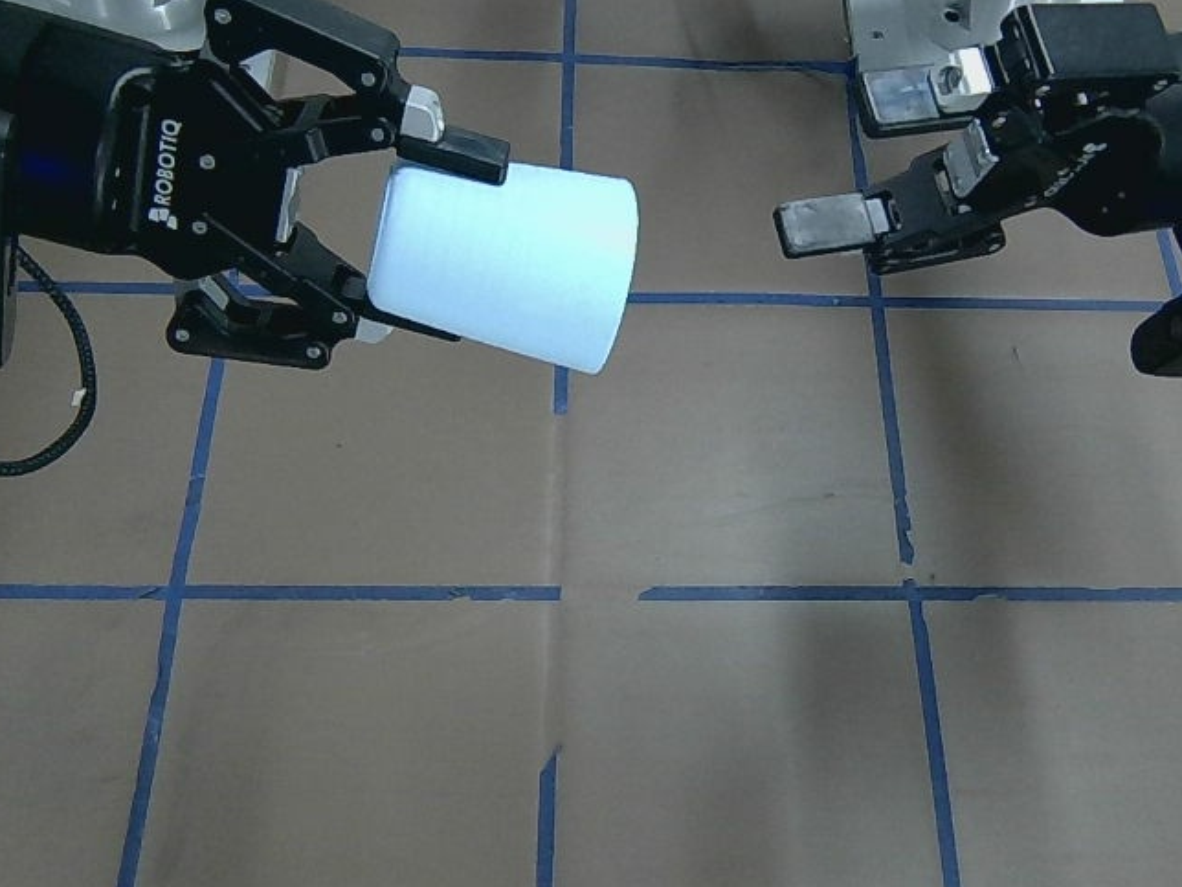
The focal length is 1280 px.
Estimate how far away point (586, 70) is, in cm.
108.7
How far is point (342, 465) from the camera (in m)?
0.895
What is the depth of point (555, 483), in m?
0.892
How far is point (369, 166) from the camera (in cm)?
44.6
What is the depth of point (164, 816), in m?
0.769
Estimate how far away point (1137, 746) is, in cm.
82.1
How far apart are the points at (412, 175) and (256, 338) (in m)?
0.094
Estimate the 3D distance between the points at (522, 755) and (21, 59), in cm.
52.5
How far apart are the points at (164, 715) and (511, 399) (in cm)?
30.9
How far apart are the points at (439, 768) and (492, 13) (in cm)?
64.6
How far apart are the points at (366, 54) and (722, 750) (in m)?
0.524
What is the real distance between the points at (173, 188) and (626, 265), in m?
0.159
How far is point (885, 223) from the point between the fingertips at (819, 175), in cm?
6.4
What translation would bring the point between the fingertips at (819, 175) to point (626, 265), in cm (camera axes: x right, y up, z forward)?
-6.9, -3.4, -1.8
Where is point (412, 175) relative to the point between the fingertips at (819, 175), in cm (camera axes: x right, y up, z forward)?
-14.1, -0.4, -2.4
